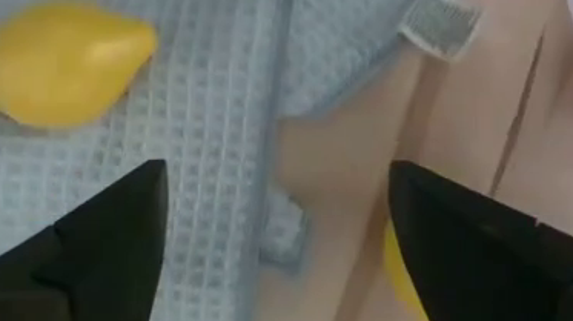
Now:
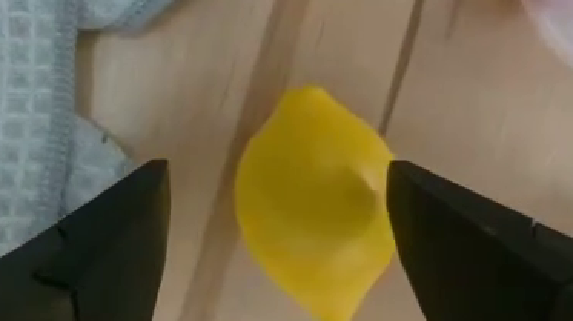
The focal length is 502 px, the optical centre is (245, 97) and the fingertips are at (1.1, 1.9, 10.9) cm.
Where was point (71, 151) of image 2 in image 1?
[268, 207]
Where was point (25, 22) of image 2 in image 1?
[240, 114]
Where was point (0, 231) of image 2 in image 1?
[219, 262]
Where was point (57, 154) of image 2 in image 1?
[258, 209]
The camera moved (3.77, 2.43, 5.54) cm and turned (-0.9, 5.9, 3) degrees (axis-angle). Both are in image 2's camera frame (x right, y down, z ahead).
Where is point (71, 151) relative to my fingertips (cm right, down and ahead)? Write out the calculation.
Same point in image 1: (268, 207)
Lens distortion: small
With the camera's turn undone = (268, 207) rotated by (0.9, -5.9, -3) degrees = (222, 199)
Shift in x = 222 - 71 = 151 px
Pixels from centre = 222 - 245 = -23 px
Depth = (focal length * move right - pixels from centre * move ahead) / shift = (502 * 3.77 - (-23) * 5.54) / 151 = (1892.54 - (-127.42)) / 151 = 2019.96 / 151 = 13.4 cm
Right of the camera = (x - centre x) * depth / focal length = (71 - 245) * 13.4 / 502 = -4.6 cm
Down from the camera = (y - centre y) * depth / focal length = (151 - 97) * 13.4 / 502 = 1.4 cm
From the fingertips = (right, down, depth) - fingertips = (-4.6, 1.4, 13.4) - (1.1, 1.9, 10.9) = (-5.7, -0.5, 2.5) cm
Between the fingers? no
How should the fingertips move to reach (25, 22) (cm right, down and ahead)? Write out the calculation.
Same point in image 1: (240, 114)
Lens distortion: small
With the camera's turn undone = (240, 114) rotated by (0.9, -5.9, -3) degrees = (189, 108)
Shift in x = 189 - 25 = 164 px
Pixels from centre = 189 - 245 = -56 px
Depth = (focal length * move right - pixels from centre * move ahead) / shift = (502 * 3.77 - (-56) * 5.54) / 164 = (1892.54 - (-310.24)) / 164 = 2202.78 / 164 = 13.4 cm
Right of the camera = (x - centre x) * depth / focal length = (25 - 245) * 13.4 / 502 = -5.9 cm
Down from the camera = (y - centre y) * depth / focal length = (22 - 97) * 13.4 / 502 = -2.0 cm
From the fingertips = (right, down, depth) - fingertips = (-5.9, -2.0, 13.4) - (1.1, 1.9, 10.9) = (-7.0, -3.9, 2.5) cm
Between the fingers? no
